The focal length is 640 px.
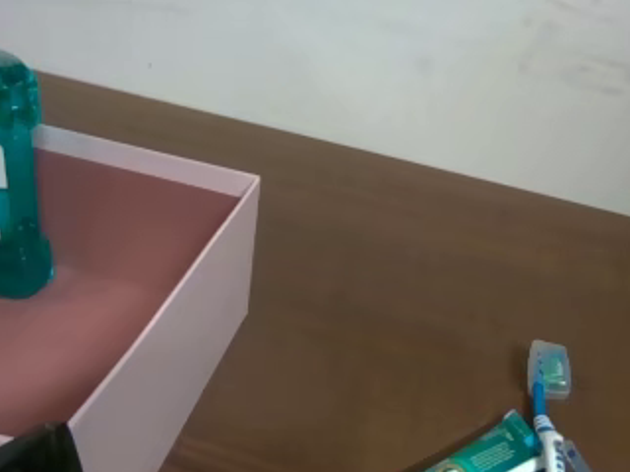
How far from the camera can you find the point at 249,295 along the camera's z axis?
0.412m

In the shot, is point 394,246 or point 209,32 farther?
point 209,32

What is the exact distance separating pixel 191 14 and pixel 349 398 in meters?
0.431

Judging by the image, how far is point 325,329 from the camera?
39.4 cm

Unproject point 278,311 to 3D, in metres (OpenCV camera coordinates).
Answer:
(-0.021, 0.047, 0.404)

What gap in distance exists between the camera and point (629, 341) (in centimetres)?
42.0

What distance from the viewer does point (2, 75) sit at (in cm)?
31.3

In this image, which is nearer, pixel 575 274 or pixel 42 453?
pixel 42 453

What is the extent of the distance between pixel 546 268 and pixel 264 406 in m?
0.269

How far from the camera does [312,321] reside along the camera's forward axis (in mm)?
398

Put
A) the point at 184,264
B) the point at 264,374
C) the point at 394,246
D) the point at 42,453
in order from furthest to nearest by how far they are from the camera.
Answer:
1. the point at 394,246
2. the point at 184,264
3. the point at 264,374
4. the point at 42,453

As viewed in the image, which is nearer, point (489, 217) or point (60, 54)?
point (489, 217)

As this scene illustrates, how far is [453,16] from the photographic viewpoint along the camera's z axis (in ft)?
1.826

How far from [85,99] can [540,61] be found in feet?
1.440

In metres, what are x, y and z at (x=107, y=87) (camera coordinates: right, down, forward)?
(-0.214, -0.155, 0.689)

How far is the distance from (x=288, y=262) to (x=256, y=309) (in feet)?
0.196

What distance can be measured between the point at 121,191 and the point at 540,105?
0.388 metres

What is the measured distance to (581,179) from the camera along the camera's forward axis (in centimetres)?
59.6

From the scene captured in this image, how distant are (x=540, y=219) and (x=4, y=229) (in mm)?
424

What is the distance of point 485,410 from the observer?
349mm

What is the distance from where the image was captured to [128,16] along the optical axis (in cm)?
64.4

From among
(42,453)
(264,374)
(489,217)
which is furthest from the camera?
(489,217)

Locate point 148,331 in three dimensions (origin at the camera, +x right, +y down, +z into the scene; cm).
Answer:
(-5.8, 3.4, 23.5)
